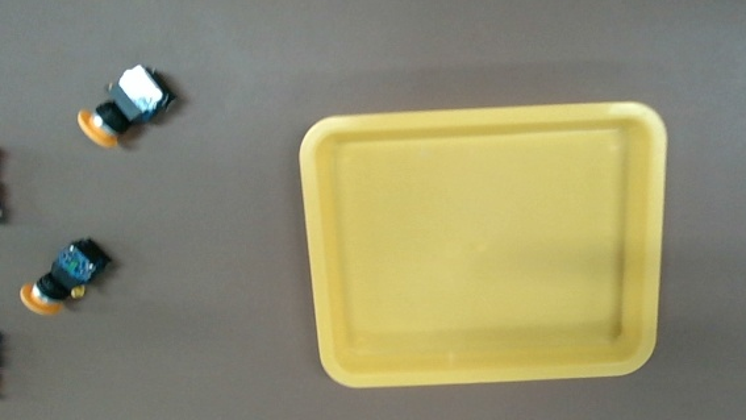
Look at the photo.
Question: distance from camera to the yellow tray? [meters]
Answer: It's 0.506 metres away.

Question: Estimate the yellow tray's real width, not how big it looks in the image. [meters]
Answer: 0.333 metres, roughly.

